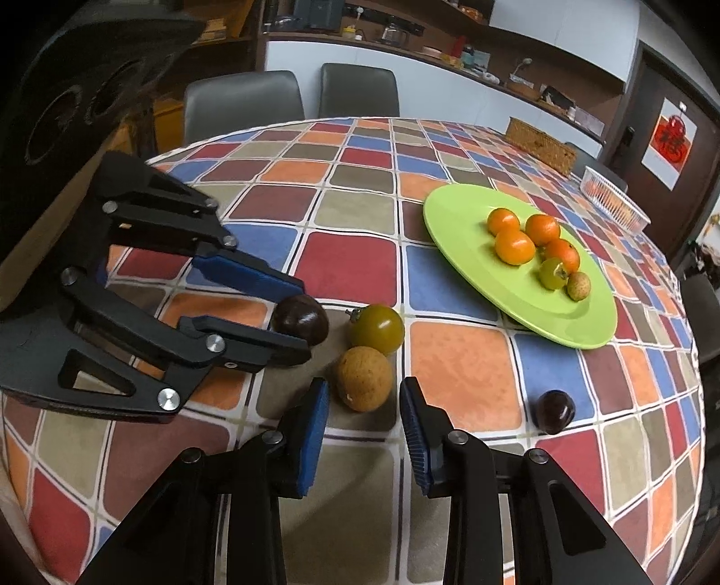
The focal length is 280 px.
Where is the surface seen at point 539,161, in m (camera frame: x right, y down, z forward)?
(0.554, -0.469, 0.655)

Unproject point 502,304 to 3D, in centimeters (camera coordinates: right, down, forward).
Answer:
(8.7, -0.3, 16.0)

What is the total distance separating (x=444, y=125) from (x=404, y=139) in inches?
13.24

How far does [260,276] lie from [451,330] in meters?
0.115

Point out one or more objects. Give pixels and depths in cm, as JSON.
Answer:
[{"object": "brown round fruit", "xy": [364, 378], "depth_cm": 11.2}]

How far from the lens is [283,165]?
28.9cm

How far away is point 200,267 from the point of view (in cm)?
11.3

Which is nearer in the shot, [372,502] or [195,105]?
[372,502]

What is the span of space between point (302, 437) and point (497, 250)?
20.9cm

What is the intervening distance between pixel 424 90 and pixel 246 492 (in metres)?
1.628

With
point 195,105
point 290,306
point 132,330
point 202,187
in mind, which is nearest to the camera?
point 132,330

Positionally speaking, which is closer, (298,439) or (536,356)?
(298,439)

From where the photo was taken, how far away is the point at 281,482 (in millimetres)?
64

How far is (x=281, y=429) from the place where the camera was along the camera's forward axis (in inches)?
3.35

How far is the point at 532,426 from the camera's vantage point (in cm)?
13.1

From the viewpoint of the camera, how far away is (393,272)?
0.191 meters

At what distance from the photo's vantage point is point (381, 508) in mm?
98

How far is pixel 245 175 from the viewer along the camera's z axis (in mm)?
266
